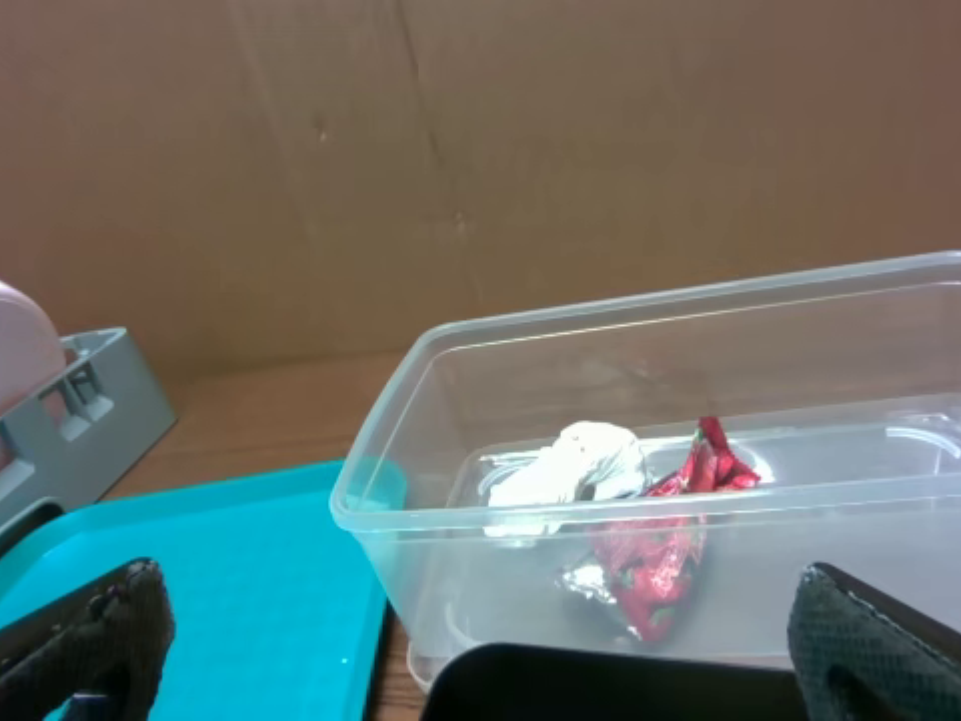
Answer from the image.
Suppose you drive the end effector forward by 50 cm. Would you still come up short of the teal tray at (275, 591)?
no
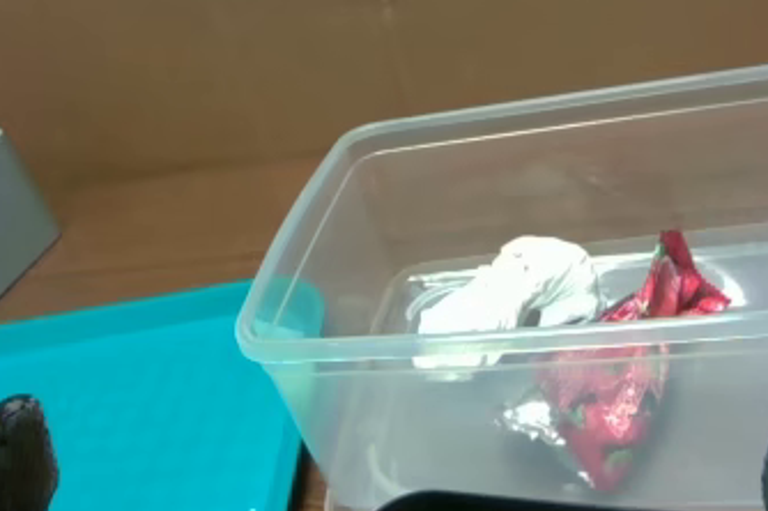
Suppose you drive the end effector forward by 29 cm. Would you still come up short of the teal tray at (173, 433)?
no
